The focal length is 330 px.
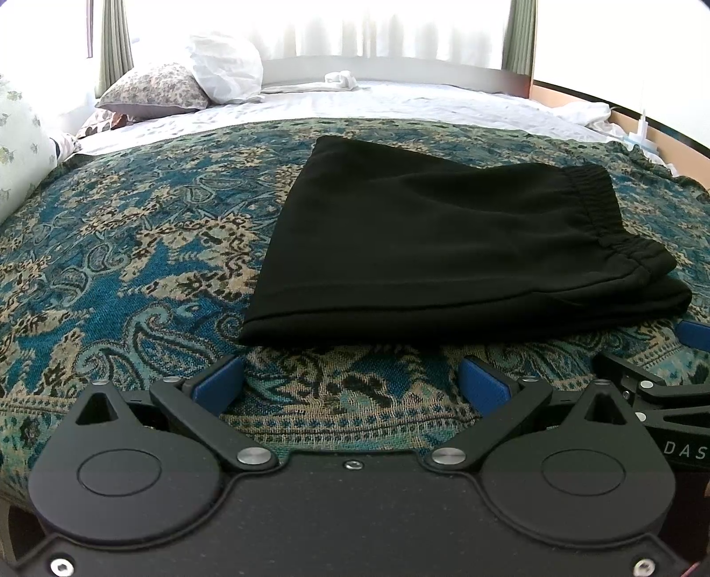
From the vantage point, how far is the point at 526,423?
0.071 m

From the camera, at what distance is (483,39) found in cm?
138.2

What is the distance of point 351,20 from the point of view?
4.218 feet

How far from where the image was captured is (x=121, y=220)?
0.276 metres

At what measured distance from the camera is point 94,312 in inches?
6.70

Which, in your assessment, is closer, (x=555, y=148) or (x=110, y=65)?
(x=555, y=148)

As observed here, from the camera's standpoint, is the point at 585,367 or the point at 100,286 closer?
the point at 585,367

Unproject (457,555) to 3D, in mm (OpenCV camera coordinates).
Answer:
(15, 41, 35)

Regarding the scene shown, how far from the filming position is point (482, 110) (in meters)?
0.850

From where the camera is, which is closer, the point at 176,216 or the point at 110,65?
the point at 176,216

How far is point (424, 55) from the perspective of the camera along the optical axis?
1439mm

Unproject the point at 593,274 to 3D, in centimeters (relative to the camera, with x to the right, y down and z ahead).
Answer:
(15.5, -0.4, 17.4)

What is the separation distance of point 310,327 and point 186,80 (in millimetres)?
1135

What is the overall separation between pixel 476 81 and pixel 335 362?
6.307 feet

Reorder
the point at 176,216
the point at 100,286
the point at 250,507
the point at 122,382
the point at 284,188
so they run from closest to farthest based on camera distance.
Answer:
the point at 250,507, the point at 122,382, the point at 100,286, the point at 176,216, the point at 284,188

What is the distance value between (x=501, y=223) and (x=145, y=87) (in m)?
1.168

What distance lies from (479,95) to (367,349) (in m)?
1.449

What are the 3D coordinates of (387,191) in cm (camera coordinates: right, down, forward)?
(2.8, -7.2, 26.5)

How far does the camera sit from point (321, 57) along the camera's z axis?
1392mm

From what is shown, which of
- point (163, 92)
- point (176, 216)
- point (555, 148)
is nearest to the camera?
point (176, 216)

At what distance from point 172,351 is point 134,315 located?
0.153ft

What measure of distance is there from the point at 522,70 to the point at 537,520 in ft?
6.704

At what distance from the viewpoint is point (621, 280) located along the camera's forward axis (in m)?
0.165
